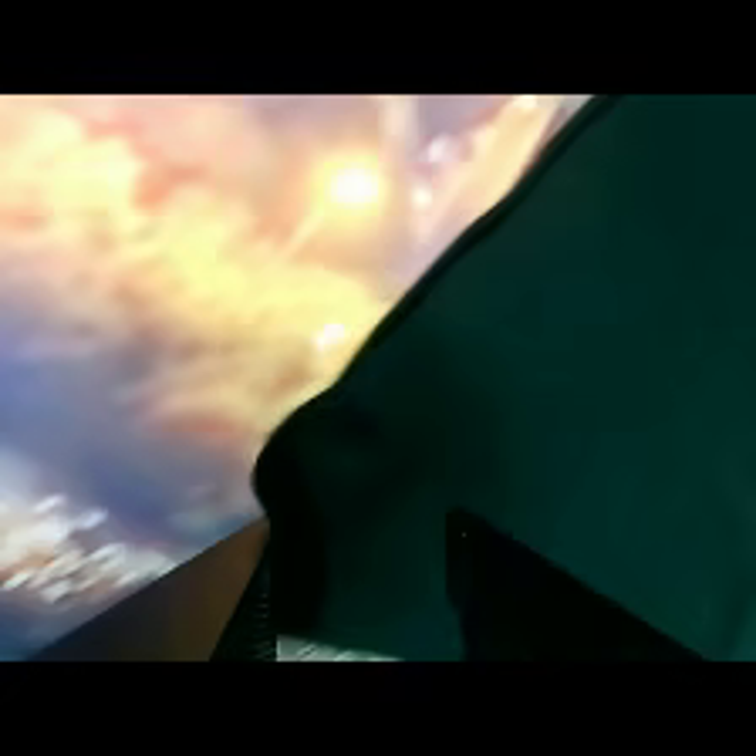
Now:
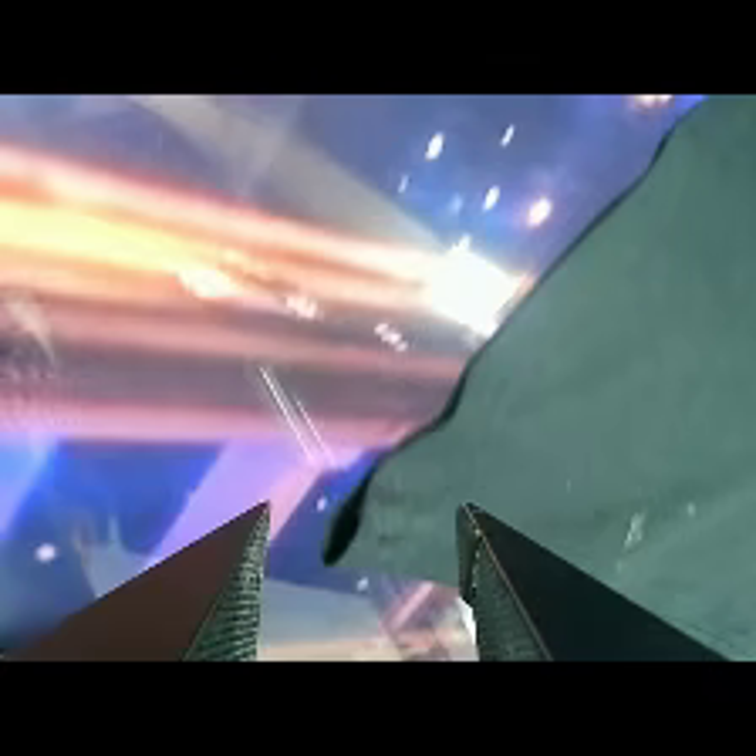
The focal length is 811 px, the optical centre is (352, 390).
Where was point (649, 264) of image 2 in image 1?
out of view
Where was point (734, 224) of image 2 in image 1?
out of view
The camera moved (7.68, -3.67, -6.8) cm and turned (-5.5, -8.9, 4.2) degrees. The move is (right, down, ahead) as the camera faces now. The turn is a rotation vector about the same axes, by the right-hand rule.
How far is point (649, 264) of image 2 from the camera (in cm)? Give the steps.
Match in image 1: out of view, so can't triangulate
Depth ≈ 29.7 cm
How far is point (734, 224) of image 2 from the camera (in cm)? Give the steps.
Match in image 1: out of view, so can't triangulate
Depth ≈ 30.2 cm
